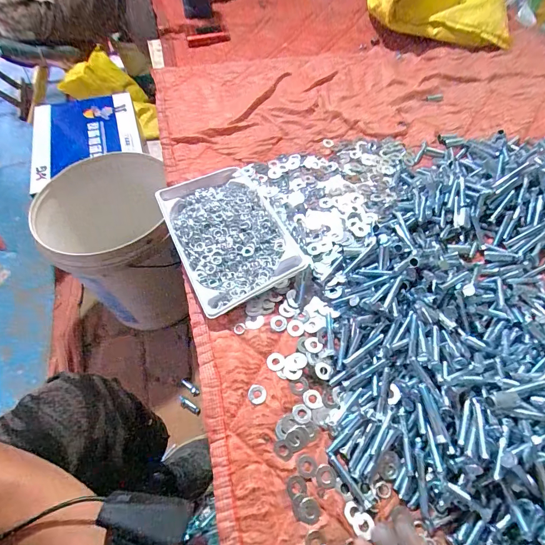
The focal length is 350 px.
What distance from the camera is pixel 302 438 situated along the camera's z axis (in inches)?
15.41

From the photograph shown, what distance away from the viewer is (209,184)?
0.567 meters

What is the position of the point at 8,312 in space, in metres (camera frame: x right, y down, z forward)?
(-0.705, 0.106, 0.930)

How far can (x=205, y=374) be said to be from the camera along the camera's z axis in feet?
1.392

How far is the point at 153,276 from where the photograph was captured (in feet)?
2.338

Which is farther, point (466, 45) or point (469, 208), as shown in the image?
point (466, 45)

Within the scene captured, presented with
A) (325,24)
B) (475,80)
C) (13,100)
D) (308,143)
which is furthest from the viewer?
(13,100)

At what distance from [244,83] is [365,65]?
260 mm

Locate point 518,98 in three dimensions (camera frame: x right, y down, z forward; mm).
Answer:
(482, -342, 679)

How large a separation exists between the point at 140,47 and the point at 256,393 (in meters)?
0.984

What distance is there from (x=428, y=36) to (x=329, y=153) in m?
0.390

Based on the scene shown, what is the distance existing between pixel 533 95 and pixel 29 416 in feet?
3.134

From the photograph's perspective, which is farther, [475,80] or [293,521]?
[475,80]

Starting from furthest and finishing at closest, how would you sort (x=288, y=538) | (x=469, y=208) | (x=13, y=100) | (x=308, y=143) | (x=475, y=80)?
(x=13, y=100)
(x=475, y=80)
(x=308, y=143)
(x=469, y=208)
(x=288, y=538)

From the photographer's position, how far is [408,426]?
384 millimetres

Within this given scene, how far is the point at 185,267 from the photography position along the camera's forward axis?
48.9 cm

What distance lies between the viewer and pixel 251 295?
1.506 ft

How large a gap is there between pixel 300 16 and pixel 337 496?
911mm

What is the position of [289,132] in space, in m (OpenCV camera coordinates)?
(0.031, -0.260, 0.641)

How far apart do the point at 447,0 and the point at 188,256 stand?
0.792 meters

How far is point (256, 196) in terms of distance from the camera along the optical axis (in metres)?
0.547

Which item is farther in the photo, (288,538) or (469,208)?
(469,208)

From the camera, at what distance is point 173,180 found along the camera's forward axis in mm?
582
